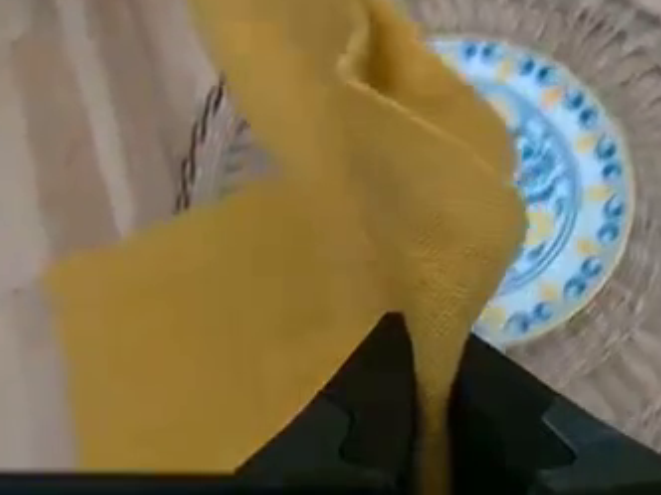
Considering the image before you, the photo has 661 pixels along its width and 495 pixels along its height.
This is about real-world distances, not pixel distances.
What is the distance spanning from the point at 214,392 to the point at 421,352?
0.318 m

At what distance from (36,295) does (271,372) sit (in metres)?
0.165

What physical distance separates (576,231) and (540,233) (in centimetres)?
2.1

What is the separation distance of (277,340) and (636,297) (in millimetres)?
214

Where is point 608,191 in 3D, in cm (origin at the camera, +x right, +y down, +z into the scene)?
(17.2, -3.5, 39.2)

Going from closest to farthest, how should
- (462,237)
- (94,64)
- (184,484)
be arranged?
1. (184,484)
2. (462,237)
3. (94,64)

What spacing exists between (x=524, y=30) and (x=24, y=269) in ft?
1.245

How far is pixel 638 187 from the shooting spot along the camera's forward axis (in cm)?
39.1

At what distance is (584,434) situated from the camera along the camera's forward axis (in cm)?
6.4

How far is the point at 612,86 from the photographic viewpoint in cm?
42.4

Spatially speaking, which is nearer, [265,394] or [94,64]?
[265,394]

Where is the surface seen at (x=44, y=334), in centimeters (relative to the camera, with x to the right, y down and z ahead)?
(-18.0, 5.5, 41.4)

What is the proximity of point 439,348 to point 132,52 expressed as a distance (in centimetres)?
44.9

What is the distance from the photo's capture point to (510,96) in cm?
41.8

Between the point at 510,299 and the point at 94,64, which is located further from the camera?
the point at 94,64

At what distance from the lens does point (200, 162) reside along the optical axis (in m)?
0.441

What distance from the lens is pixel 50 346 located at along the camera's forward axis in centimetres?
41.1

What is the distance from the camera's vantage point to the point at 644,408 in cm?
36.3

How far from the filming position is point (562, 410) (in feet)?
0.228

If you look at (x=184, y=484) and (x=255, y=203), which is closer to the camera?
(x=184, y=484)

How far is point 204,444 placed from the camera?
1.246ft

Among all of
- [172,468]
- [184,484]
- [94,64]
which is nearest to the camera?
[184,484]

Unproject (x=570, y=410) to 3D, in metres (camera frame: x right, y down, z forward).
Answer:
(0.026, 0.018, 0.070)
